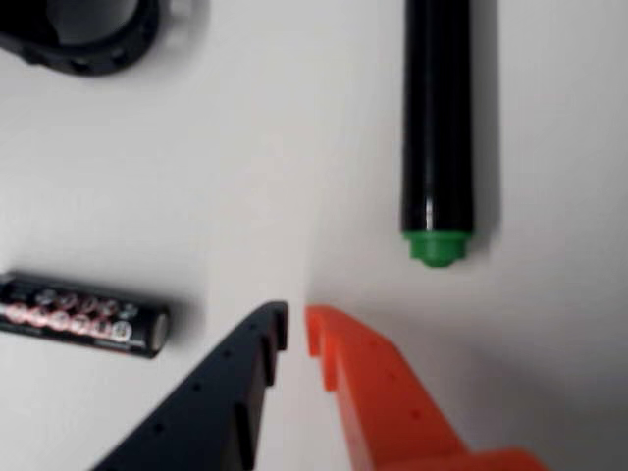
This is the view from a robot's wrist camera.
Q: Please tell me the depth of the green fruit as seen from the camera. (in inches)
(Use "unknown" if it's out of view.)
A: unknown
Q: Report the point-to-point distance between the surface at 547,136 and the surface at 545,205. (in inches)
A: about 0.4 inches
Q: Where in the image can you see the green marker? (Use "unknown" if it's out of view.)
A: 437,129
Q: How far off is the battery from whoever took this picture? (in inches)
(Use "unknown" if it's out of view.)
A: about 4.7 inches
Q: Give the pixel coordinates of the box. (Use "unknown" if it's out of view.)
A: unknown
